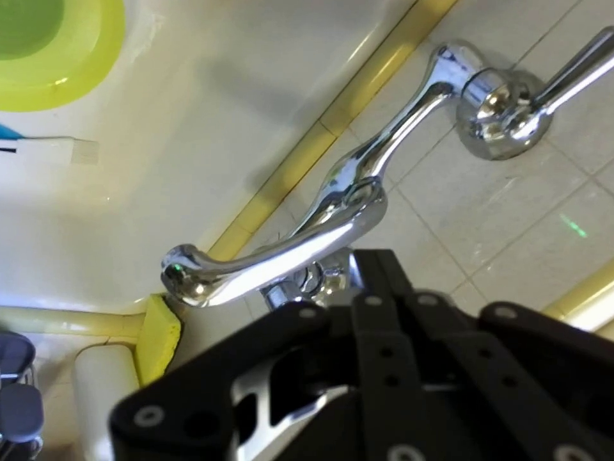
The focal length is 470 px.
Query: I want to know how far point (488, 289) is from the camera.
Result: Around 364 mm
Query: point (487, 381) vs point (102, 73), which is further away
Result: Point (102, 73)
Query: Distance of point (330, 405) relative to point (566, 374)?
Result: Around 56 mm
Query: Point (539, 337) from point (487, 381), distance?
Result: Around 30 mm
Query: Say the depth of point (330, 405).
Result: Around 92 mm
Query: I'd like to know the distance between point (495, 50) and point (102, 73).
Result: Around 354 mm
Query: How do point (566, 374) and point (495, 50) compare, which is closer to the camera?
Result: Point (566, 374)
